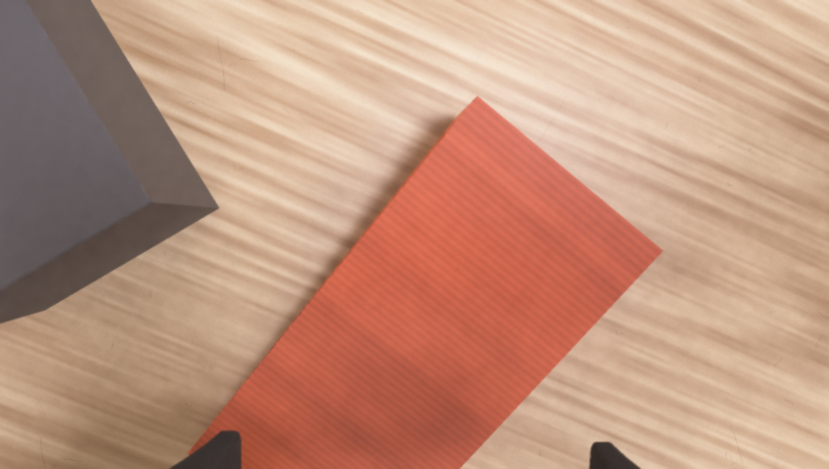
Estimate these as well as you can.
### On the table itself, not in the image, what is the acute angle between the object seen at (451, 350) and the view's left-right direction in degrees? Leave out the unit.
51

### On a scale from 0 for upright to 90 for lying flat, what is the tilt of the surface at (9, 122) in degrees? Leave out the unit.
90

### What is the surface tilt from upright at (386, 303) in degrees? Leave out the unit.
77

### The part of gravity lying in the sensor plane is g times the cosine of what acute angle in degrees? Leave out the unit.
84

